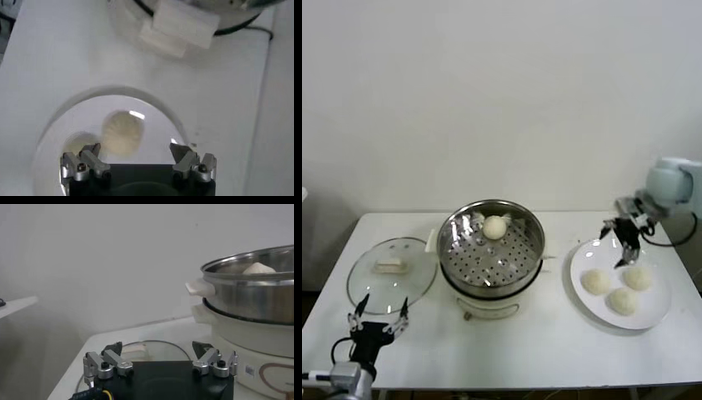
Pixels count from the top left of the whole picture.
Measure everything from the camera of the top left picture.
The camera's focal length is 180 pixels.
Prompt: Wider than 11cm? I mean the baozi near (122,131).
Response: no

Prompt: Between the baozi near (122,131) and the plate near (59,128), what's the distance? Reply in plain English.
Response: The baozi near (122,131) and the plate near (59,128) sit about 12.8cm from each other.

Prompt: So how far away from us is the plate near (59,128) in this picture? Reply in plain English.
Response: The estimated depth of the plate near (59,128) from the camera is 35.9cm.

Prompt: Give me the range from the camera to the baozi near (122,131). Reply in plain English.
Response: The camera sees the baozi near (122,131) at a depth of 39.2cm.

